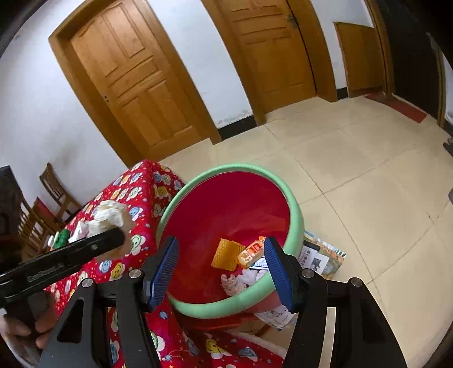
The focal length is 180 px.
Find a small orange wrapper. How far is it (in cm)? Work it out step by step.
Position in the image: (252, 253)
Edge pixels: (248, 245), (259, 259)
Size in the image = sqrt((259 - 248)^2 + (259 - 245)^2) = 18 px
Real size: about 4.2 cm
Depth = focal length * real size / size in the image = 180 * 4.2 / 18 = 42.0 cm
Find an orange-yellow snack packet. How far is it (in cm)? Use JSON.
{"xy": [228, 253], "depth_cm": 40.9}
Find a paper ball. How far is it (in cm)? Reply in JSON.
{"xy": [109, 218], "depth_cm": 14.0}
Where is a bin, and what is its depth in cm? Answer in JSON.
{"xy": [226, 304], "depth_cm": 14.6}
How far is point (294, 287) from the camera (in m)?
0.07
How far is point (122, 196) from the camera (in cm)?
35.7
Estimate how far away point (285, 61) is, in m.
1.30
